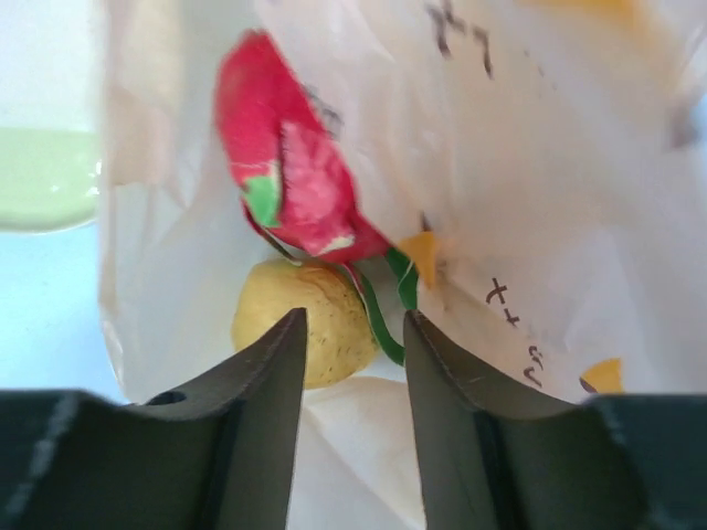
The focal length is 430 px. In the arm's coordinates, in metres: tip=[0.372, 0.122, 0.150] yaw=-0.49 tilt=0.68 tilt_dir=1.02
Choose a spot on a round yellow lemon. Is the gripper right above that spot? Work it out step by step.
Round yellow lemon: at (326, 292)
Going straight down, the gripper lands at: (349, 265)
Gap right in the image ≈ -0.012 m
Gap up in the image ≈ -0.011 m
Image right, in the arm's axes = (cos(yaw), sin(yaw)) = (cos(-0.49), sin(-0.49)) = (0.882, -0.471)
Image up, in the arm's axes = (-sin(yaw), cos(yaw)) = (0.471, 0.882)
Move = gap right × image right + gap up × image up = -0.012 × (0.882, -0.471) + (-0.011) × (0.471, 0.882) = (-0.016, -0.004) m
New position = tip + move = (0.372, 0.122) + (-0.016, -0.004) = (0.356, 0.118) m
Distance to move = √((-0.016)² + (-0.004)²) = 0.016 m
Lined up (within 0.02 m)? 0.016 < 0.02, so yes
